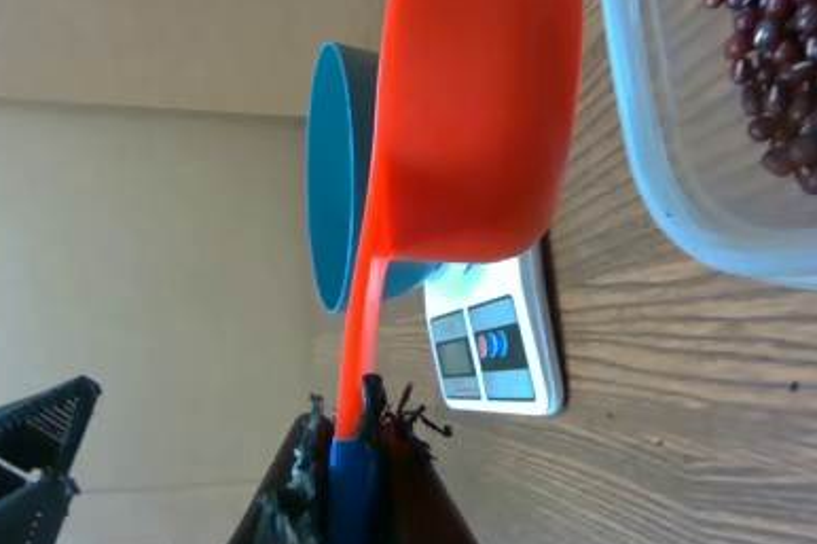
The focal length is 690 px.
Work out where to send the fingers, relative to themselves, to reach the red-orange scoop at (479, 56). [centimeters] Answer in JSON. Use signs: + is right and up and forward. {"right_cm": 1.5, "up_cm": 4.9, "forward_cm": 2.8}
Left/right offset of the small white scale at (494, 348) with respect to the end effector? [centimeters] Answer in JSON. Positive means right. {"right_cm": 6.6}
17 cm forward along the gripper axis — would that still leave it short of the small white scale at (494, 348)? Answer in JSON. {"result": true}
